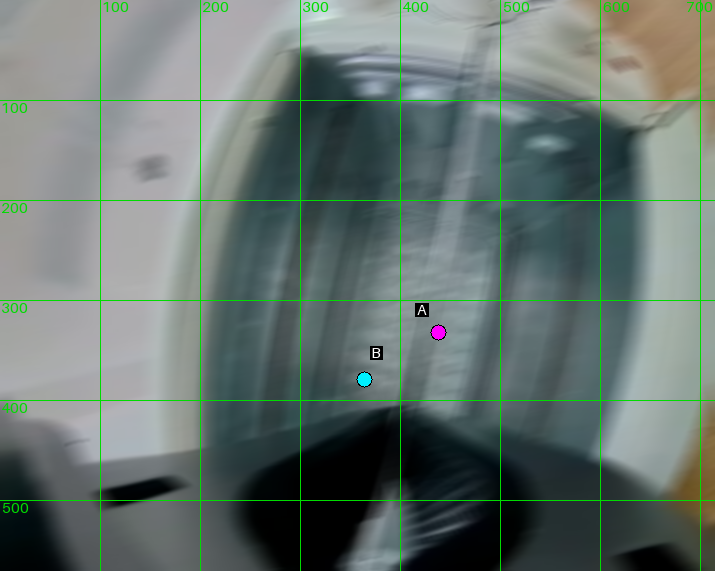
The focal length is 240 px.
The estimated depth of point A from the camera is 0.316 m.
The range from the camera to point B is 0.331 m.
